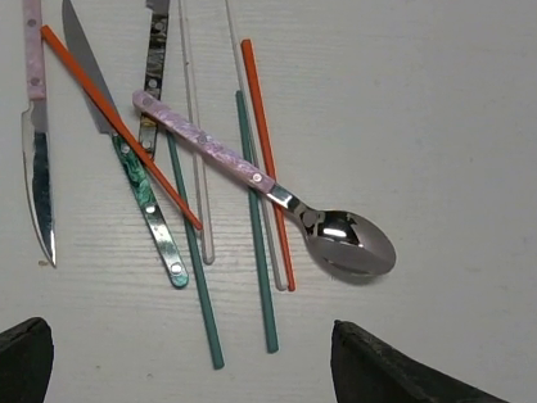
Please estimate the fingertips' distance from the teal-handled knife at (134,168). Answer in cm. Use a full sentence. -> The separation between the fingertips and the teal-handled knife at (134,168) measures 22.3 cm.
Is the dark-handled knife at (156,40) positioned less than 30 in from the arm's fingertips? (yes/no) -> yes
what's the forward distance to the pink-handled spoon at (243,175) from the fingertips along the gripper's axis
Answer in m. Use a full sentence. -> For the fingertips to be even with the pink-handled spoon at (243,175), the arm must advance 0.190 m.
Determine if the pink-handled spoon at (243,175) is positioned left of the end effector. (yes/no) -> no
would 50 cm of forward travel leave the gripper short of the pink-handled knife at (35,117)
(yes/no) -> no
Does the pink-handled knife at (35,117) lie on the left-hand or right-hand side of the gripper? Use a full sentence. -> With respect to the fingers, the pink-handled knife at (35,117) is located on the left.
